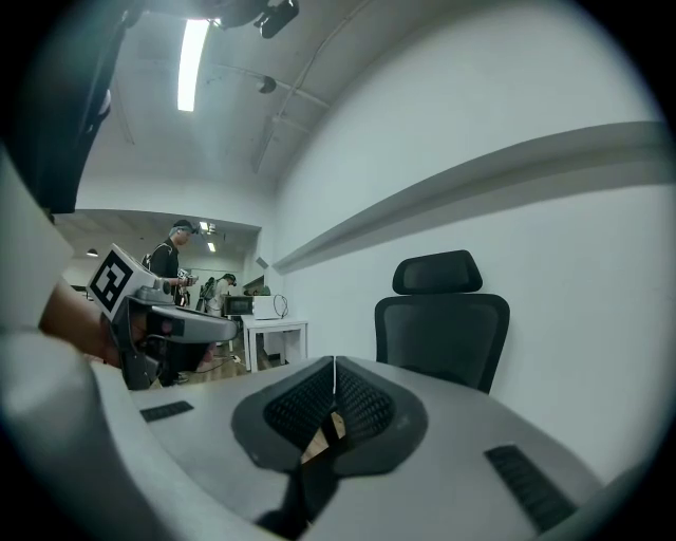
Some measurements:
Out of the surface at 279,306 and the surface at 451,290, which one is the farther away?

the surface at 279,306

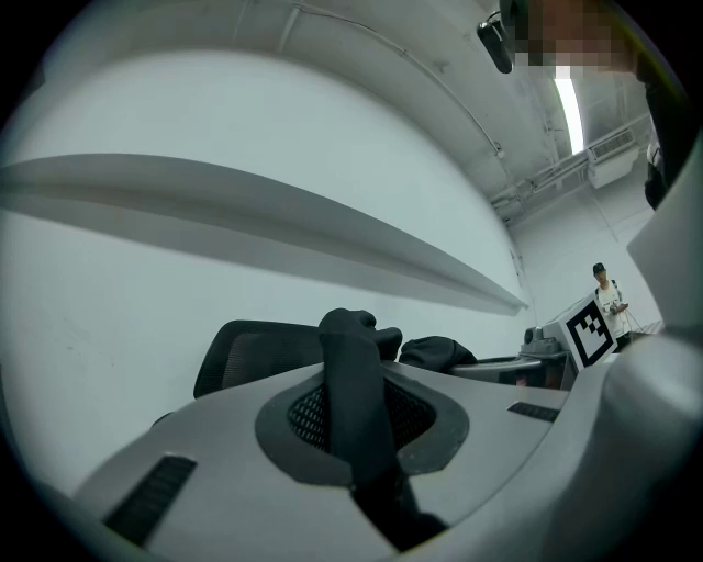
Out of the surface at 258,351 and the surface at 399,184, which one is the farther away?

the surface at 399,184

